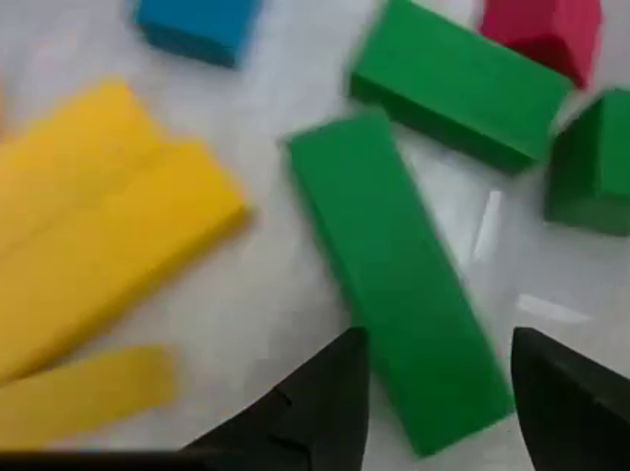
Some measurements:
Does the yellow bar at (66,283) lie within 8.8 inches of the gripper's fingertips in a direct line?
Yes.
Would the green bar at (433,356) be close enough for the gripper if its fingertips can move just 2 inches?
Yes.
